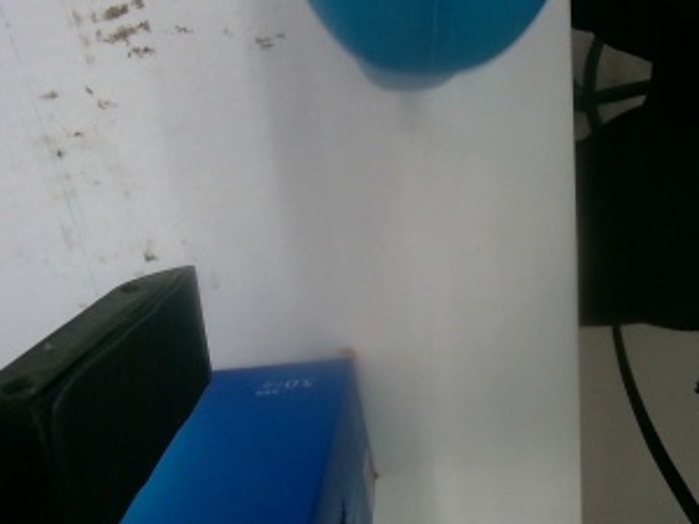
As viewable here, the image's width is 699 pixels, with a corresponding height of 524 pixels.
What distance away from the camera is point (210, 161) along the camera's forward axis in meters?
0.301

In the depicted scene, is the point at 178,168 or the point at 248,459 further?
the point at 178,168

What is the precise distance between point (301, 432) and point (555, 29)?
0.248 metres

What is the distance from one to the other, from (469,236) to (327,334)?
0.356ft

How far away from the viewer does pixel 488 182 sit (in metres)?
0.285

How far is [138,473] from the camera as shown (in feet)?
0.253

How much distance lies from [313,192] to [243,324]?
98 mm

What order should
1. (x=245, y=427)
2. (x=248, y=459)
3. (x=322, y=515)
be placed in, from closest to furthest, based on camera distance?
1. (x=322, y=515)
2. (x=248, y=459)
3. (x=245, y=427)

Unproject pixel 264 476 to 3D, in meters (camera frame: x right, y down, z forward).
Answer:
(-0.037, 0.095, 0.229)

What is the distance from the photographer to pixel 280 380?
31.2 centimetres

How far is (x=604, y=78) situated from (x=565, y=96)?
65.0 centimetres

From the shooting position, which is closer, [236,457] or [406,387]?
[236,457]

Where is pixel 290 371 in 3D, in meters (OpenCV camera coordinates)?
(-0.036, 0.068, 0.321)

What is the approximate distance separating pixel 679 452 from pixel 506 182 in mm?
1178

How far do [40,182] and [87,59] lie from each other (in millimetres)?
79

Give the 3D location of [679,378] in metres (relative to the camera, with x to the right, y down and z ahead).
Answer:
(0.737, 0.261, 1.053)

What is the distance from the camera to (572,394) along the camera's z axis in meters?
0.318

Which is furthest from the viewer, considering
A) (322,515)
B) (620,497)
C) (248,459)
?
(620,497)

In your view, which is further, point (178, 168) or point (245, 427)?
point (178, 168)

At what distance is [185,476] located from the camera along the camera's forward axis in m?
0.238

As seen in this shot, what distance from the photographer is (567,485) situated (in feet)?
1.111

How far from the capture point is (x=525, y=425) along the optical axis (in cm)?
32.8

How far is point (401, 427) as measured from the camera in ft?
1.111
